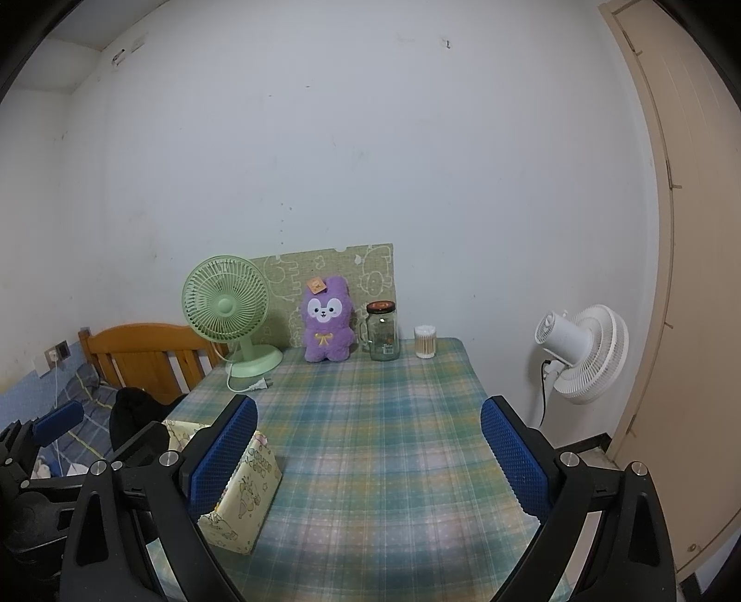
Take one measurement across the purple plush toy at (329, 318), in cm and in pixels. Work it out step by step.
Physical span ≈ 12.3 cm
Opposite edges: (304, 320), (350, 317)
Apparent span = √((350 − 304)² + (320 − 317)²) = 46 px
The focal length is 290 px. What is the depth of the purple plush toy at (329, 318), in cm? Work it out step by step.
Depth = focal length × physical span ÷ apparent span = 290 × 12.3 ÷ 46 = 77.5 cm
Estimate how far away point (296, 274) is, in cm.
78.6
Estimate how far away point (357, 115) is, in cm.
62.6
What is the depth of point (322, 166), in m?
0.681
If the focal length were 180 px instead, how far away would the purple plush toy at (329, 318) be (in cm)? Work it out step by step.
Depth = focal length × physical span ÷ apparent span = 180 × 12.3 ÷ 46 = 48.1 cm
